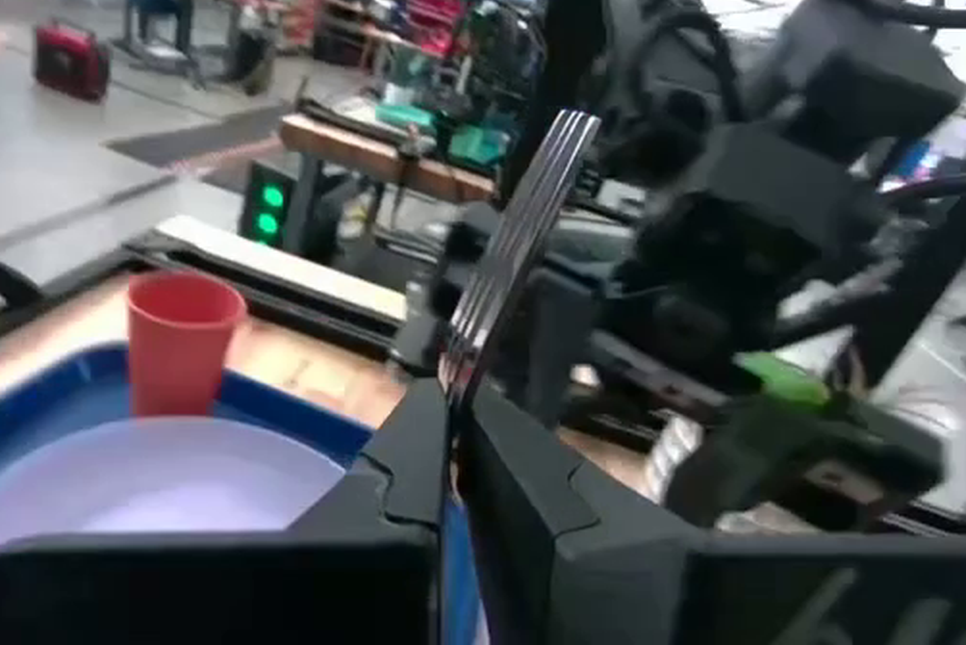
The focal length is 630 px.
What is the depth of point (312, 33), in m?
4.976
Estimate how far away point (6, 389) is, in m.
0.429
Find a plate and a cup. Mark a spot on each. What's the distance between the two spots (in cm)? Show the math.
Plate: at (143, 474), depth: about 39.4 cm
Cup: at (185, 307), depth: about 46.7 cm
Offset in the image plane: about 10.6 cm
Depth offset = 46.7 - 39.4 = 7.3 cm
Straight-line distance = sqrt(offset in the image plane^2 + depth offset^2) = sqrt(10.6^2 + 7.3^2) = 12.9 cm
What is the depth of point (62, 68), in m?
3.890
